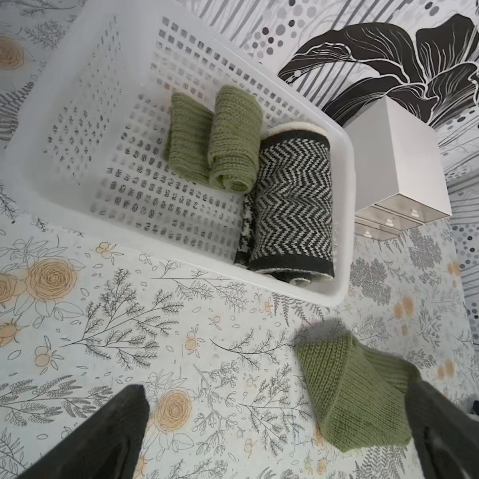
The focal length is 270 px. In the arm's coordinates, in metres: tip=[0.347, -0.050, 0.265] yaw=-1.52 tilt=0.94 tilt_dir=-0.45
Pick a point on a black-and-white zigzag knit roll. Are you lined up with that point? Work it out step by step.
Black-and-white zigzag knit roll: pixel (292, 188)
Where the gripper would land if it went straight down: (146, 354)
Error right in the picture ≈ 0.143 m
Error up in the picture ≈ 0.194 m
Picture right, in the arm's axes = (cos(yaw), sin(yaw)) = (cos(-1.52), sin(-1.52)) = (0.051, -0.999)
Picture up, in the arm's axes = (-sin(yaw), cos(yaw)) = (0.999, 0.051)
Move = error right · picture right + error up · picture up = 0.143 · (0.051, -0.999) + 0.194 · (0.999, 0.051) = (0.201, -0.133) m
Goal = tip + move = (0.347, -0.050) + (0.201, -0.133) = (0.548, -0.183) m
Length of the move = √(0.201² + (-0.133)²) = 0.241 m
Lined up (within 0.02 m)? 0.241 ≥ 0.02, so no
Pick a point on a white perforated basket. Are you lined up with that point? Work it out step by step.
White perforated basket: pixel (90, 177)
Where the gripper would land if it went straight down: (146, 354)
Error right in the picture ≈ -0.085 m
Error up in the picture ≈ 0.181 m
Picture right, in the arm's axes = (cos(yaw), sin(yaw)) = (cos(-1.52), sin(-1.52)) = (0.051, -0.999)
Picture up, in the arm's axes = (-sin(yaw), cos(yaw)) = (0.999, 0.051)
Move = error right · picture right + error up · picture up = -0.085 · (0.051, -0.999) + 0.181 · (0.999, 0.051) = (0.176, 0.094) m
Goal = tip + move = (0.347, -0.050) + (0.176, 0.094) = (0.523, 0.044) m
Length of the move = √(0.176² + 0.094²) = 0.200 m
Lined up (within 0.02 m)? 0.200 ≥ 0.02, so no
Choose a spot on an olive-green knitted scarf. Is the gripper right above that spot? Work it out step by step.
Olive-green knitted scarf: pixel (359, 380)
Where the gripper would land if it went straight down: (146, 354)
Error right in the picture ≈ 0.323 m
Error up in the picture ≈ -0.046 m
Picture right, in the arm's axes = (cos(yaw), sin(yaw)) = (cos(-1.52), sin(-1.52)) = (0.051, -0.999)
Picture up, in the arm's axes = (-sin(yaw), cos(yaw)) = (0.999, 0.051)
Move = error right · picture right + error up · picture up = 0.323 · (0.051, -0.999) + (-0.046) · (0.999, 0.051) = (-0.029, -0.325) m
Goal = tip + move = (0.347, -0.050) + (-0.029, -0.325) = (0.318, -0.375) m
Length of the move = √((-0.029)² + (-0.325)²) = 0.326 m
Lined up (within 0.02 m)? 0.326 ≥ 0.02, so no
